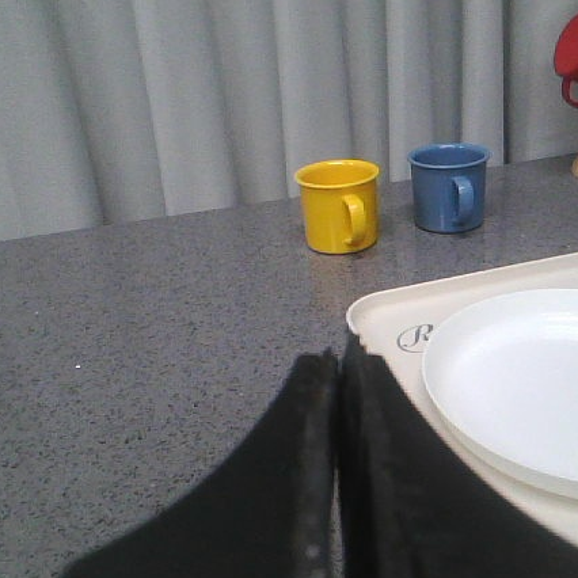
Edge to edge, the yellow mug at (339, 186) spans 6.7cm.
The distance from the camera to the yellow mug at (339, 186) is 57.5cm.
